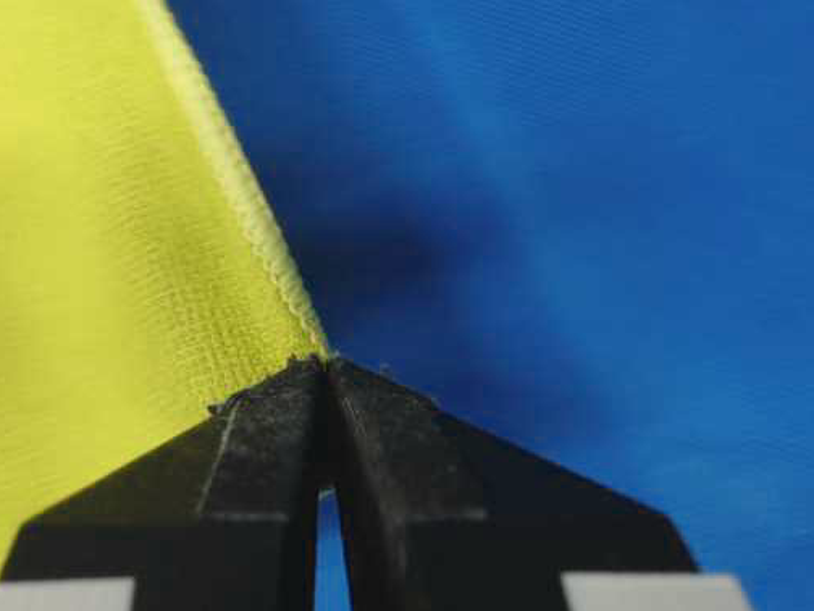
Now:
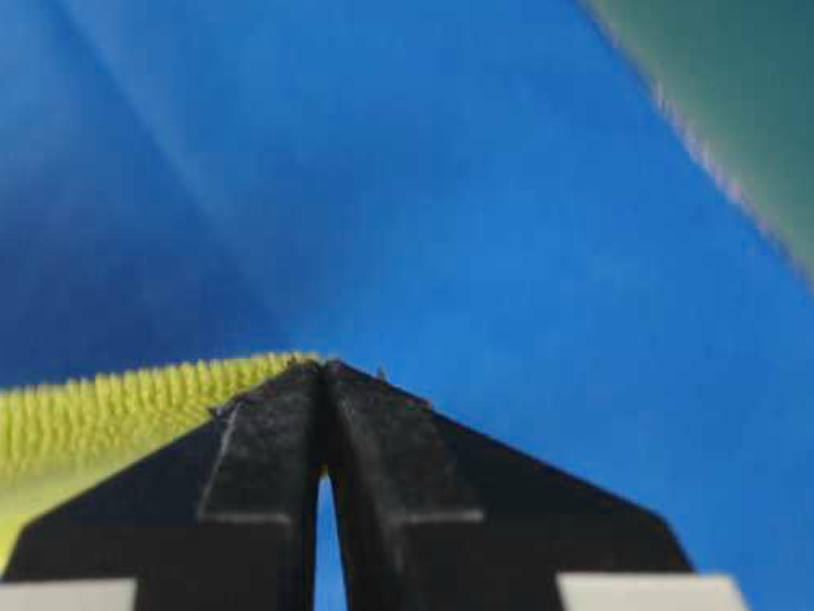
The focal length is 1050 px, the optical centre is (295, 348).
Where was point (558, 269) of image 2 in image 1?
out of view
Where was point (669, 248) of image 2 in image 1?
out of view
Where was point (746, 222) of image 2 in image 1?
out of view
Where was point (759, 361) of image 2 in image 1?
out of view
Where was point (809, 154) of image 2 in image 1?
out of view
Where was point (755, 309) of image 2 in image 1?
out of view
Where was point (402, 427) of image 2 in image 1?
on the gripper
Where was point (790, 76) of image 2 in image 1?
out of view
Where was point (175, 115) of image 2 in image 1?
out of view
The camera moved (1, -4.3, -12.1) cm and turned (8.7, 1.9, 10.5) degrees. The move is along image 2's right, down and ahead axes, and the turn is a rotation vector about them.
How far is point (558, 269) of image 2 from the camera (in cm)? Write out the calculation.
Same point in image 1: out of view, so can't triangulate
Estimated depth ≈ 37.5 cm
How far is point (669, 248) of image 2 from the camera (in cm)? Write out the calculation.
Same point in image 1: out of view, so can't triangulate
Estimated depth ≈ 37.6 cm
